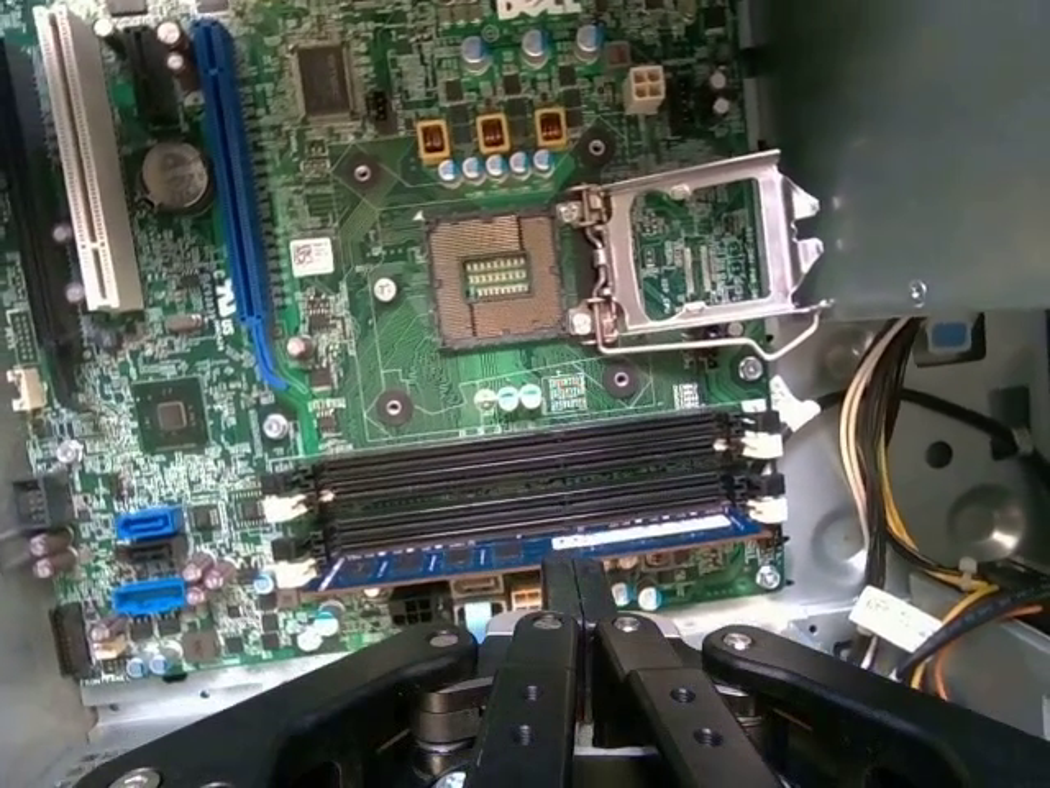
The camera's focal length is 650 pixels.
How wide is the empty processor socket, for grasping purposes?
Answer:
39 mm
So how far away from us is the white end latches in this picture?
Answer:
Maybe 199 mm.
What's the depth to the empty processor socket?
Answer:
Its depth is about 208 mm.
